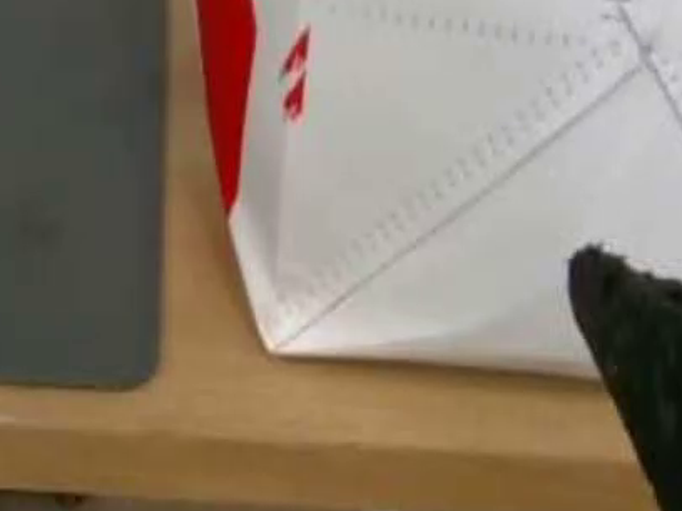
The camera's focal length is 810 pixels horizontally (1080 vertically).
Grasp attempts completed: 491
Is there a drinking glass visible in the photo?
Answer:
No, there is not.
How far apart are the point at 503,336 and the bag at 577,7 in real space, point to point? Measure in cm. Roughly is fine.
Answer:
9 cm
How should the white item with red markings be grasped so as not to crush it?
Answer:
Gently, with light pressure.
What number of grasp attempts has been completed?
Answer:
491 grasp attempts.
depth from camera for the bag at 577,7
Measure in cm. Roughly is fine.
Answer:
26 cm
the point at 131,119 further than 60 cm from cam
Answer:
no
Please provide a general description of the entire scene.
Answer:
A white, folded item with red markings and dotted, seam-like lines rests on a light wooden surface. A dark grey, flat object with a rounded corner lies to the left, and a black, tapering part, probably the gripper, extends into view from the right. The image is somewhat blurry.
